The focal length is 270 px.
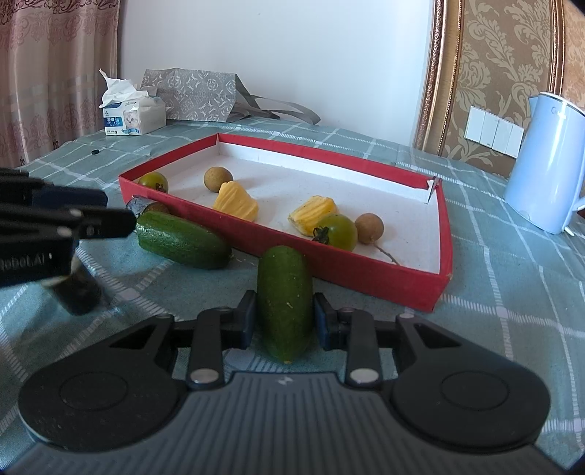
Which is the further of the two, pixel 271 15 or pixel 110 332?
pixel 271 15

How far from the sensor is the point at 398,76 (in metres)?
0.627

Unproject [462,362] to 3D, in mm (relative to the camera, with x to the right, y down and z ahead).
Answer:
(47, 35, 55)

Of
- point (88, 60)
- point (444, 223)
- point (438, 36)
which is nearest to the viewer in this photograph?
point (444, 223)

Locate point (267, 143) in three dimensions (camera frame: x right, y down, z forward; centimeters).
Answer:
(-2.4, -12.4, 36.3)

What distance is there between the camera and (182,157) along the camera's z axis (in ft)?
1.091

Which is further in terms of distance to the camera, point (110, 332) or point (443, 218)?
point (443, 218)

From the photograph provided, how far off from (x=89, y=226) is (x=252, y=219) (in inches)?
5.73

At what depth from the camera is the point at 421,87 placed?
22.66 inches

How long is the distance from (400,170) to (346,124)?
1.698ft

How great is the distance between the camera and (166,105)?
1.858 feet

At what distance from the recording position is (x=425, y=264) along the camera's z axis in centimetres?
21.1

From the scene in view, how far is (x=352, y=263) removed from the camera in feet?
0.553

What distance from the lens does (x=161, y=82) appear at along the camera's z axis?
55.3cm

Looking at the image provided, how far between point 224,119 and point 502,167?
28.30 inches

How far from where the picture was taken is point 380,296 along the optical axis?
176 mm

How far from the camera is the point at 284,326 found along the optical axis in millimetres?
124

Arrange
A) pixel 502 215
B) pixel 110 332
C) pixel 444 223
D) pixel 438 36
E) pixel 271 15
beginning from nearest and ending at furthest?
pixel 110 332, pixel 444 223, pixel 502 215, pixel 438 36, pixel 271 15

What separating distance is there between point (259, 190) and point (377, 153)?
0.941 feet

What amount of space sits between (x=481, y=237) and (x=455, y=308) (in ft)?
0.478

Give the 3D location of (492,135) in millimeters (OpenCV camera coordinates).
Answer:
(536, -253, 518)

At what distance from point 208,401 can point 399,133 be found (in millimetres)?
815

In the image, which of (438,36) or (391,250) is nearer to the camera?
(391,250)
